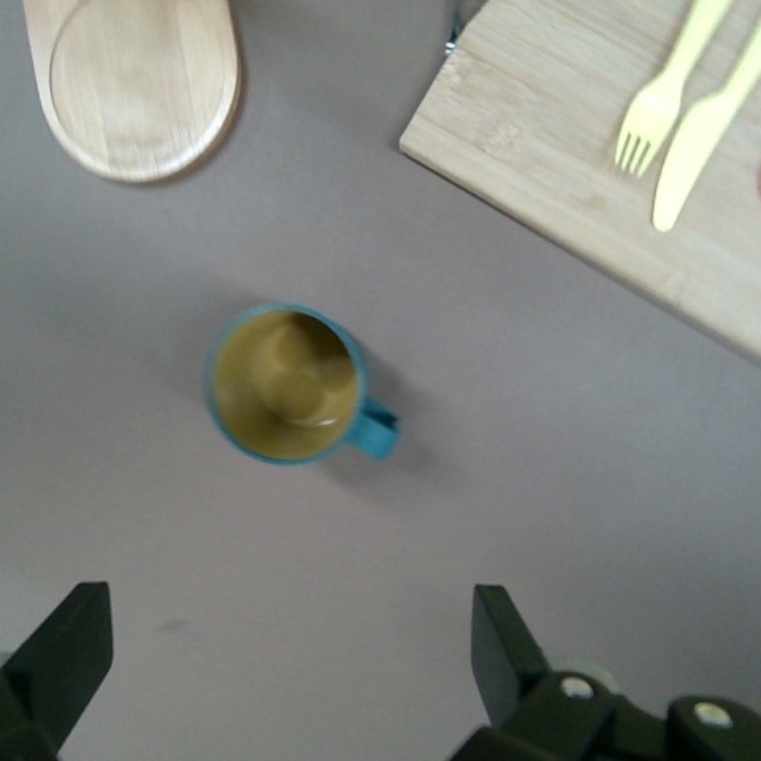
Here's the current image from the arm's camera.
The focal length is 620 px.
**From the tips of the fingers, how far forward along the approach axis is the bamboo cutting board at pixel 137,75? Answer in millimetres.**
Looks like 256 millimetres.

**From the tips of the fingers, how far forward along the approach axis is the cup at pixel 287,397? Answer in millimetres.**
Looks like 250 millimetres.

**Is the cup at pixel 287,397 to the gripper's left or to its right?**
The cup at pixel 287,397? left.

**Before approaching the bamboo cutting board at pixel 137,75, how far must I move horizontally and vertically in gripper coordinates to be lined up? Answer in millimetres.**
Go 116 millimetres left and 244 millimetres up.

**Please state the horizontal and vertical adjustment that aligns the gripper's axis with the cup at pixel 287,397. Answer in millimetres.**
It's 18 millimetres left and 34 millimetres up.

